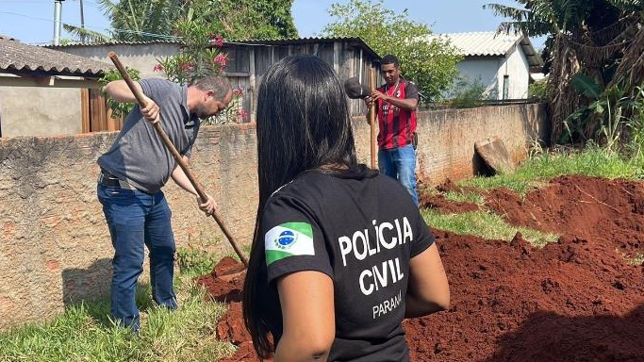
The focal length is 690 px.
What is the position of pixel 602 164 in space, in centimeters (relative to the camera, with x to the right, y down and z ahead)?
(453, -26, 1122)

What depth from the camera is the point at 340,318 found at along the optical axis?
173cm

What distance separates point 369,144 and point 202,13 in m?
18.8

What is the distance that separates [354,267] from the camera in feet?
5.62

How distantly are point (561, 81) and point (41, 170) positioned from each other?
13494mm

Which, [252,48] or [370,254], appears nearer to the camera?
[370,254]

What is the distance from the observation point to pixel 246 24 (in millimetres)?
27907

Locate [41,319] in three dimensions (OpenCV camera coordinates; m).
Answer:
(-1.89, 0.93, 4.57)

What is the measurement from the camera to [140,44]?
17.5 meters

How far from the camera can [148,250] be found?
5173 mm

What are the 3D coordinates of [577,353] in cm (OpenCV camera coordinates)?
(153, 104, 413)

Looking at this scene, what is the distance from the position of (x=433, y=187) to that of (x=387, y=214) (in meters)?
8.88

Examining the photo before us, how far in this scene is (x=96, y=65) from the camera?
10490mm

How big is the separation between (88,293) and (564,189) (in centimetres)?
705

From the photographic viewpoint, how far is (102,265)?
16.7ft

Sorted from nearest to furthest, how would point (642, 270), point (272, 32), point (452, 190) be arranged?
1. point (642, 270)
2. point (452, 190)
3. point (272, 32)

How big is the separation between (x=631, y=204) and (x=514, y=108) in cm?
579

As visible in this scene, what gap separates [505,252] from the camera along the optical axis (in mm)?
6049

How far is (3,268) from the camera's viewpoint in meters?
4.29

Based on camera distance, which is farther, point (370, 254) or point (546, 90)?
point (546, 90)

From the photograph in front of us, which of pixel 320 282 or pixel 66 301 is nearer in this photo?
pixel 320 282

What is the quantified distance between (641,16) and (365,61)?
6.10 m

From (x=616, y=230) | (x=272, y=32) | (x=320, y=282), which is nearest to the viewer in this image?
(x=320, y=282)
